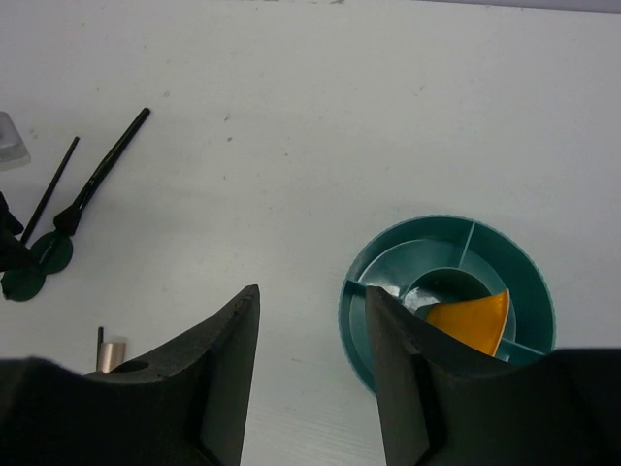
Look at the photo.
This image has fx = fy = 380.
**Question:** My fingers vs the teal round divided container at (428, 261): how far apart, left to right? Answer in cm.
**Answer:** 10.5 cm right

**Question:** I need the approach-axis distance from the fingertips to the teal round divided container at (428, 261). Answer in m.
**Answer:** approx. 0.130 m

